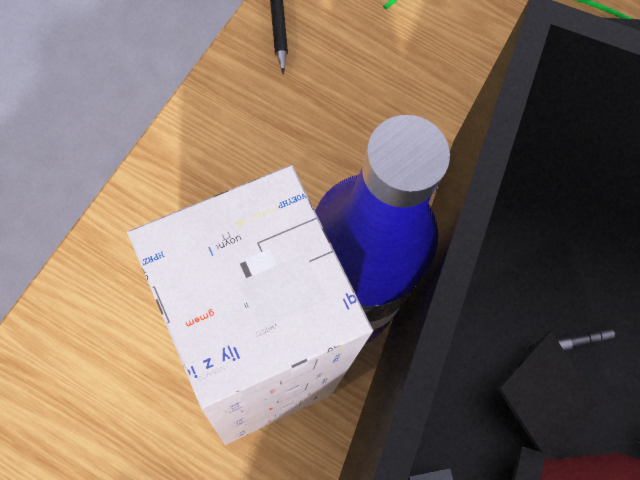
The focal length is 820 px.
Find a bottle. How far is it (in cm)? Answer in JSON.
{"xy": [388, 215], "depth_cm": 32.0}
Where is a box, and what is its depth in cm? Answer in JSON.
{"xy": [253, 301], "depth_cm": 30.8}
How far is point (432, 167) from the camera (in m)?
0.297
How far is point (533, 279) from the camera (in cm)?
52.7
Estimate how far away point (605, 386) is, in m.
0.509
